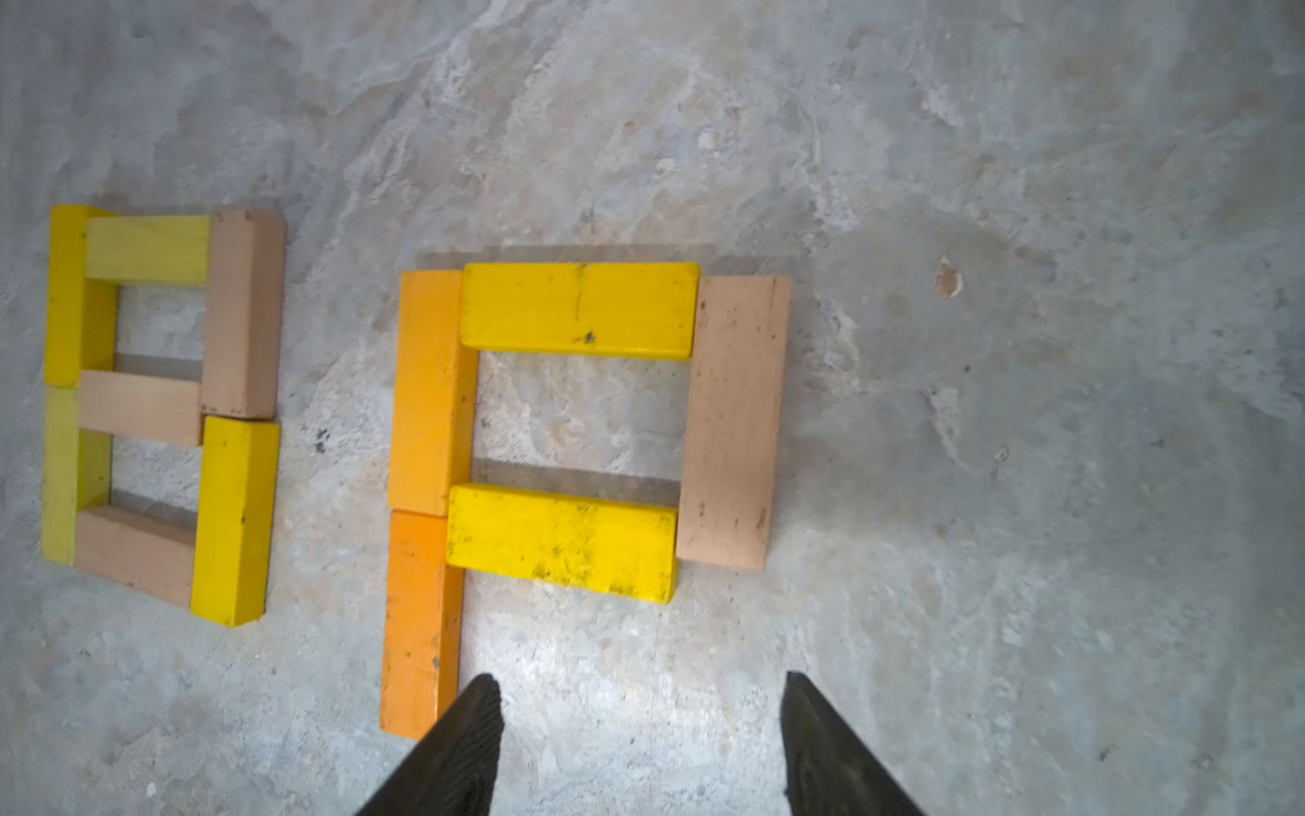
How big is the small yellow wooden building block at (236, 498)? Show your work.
Real span ≈ 9.2 cm
Edge pixels: (226, 625), (243, 421)
Span in pixels = √((243 − 226)² + (625 − 421)²) = 205 px
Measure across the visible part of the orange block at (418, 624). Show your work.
Real span ≈ 3.1 cm
Edge pixels: (385, 623), (460, 627)
Span in pixels = √((460 − 385)² + (627 − 623)²) = 75 px
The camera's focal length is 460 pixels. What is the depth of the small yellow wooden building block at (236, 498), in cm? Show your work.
Distance from the camera = focal length × real span ÷ span in pixels = 460 × 9.2 ÷ 205 = 20.6 cm
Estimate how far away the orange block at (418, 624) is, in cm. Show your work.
Distance from the camera = focal length × real span ÷ span in pixels = 460 × 3.1 ÷ 75 = 19.0 cm
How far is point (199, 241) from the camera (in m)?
0.222
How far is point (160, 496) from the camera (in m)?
0.252
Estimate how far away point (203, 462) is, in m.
0.221
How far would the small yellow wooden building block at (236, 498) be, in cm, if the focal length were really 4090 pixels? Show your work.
Distance from the camera = focal length × real span ÷ span in pixels = 4090 × 9.2 ÷ 205 = 183.6 cm
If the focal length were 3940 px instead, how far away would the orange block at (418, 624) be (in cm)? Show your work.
Distance from the camera = focal length × real span ÷ span in pixels = 3940 × 3.1 ÷ 75 = 162.9 cm
